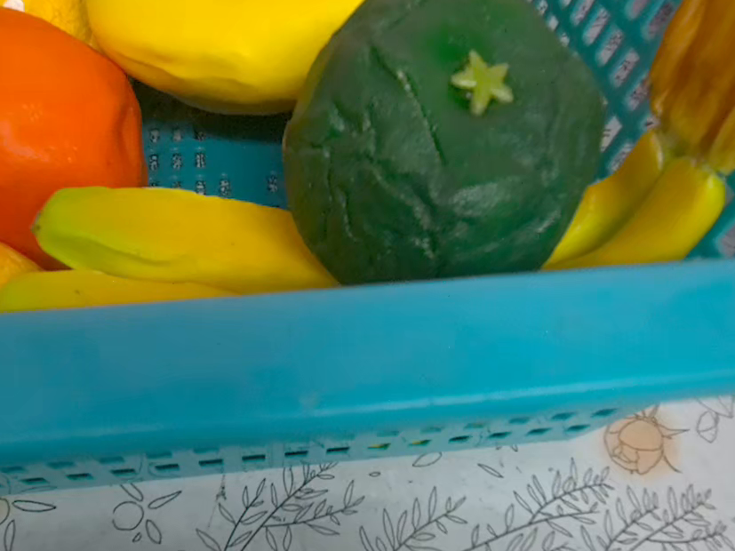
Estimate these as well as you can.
Please report the distance between the lens and pixel x=591, y=102. [centimetres] Number only.
Answer: 13.0
Let me know the depth of pixel x=183, y=421. [centimetres] Number only.
Answer: 5.9
Please tell me the depth of pixel x=622, y=475 as seen from the camera. [centimetres] Number only.
Answer: 17.6
Could you estimate how far pixel x=267, y=411 is from the camera? [centimetres] Number only.
Answer: 6.1
